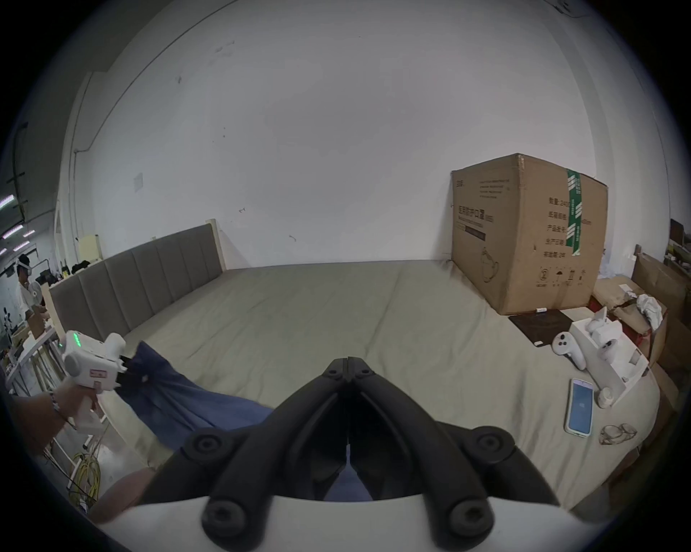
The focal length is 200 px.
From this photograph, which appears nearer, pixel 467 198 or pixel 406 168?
pixel 467 198

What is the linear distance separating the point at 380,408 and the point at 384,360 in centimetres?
40.4

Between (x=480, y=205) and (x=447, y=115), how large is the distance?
1.974 ft

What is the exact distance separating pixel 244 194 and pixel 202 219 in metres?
0.437

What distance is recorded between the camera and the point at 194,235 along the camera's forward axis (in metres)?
1.026

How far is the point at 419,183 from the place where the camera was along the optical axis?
0.965 meters

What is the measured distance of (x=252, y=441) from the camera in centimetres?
4.5

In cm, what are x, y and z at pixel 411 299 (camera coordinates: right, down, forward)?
(23.2, 8.2, 68.6)

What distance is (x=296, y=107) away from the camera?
2.903 feet

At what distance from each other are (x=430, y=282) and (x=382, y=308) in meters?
0.290

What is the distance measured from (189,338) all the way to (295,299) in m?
0.430

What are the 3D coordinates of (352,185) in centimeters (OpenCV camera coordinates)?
(4.0, -48.6, 102.5)

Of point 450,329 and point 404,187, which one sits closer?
point 450,329

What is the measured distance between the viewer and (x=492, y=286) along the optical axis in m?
0.599

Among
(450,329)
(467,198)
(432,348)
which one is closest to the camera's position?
(432,348)

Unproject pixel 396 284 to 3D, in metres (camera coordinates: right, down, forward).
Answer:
(0.208, 0.033, 0.823)

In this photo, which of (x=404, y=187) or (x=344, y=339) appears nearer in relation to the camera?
(x=344, y=339)

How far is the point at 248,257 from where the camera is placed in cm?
128.3

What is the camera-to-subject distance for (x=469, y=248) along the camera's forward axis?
80.5cm

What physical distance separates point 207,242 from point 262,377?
1126 mm

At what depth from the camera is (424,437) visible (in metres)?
0.047

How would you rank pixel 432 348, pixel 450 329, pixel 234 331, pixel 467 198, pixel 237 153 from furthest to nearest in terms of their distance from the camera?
pixel 237 153 > pixel 467 198 > pixel 234 331 > pixel 450 329 > pixel 432 348

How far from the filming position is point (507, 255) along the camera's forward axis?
19.66 inches
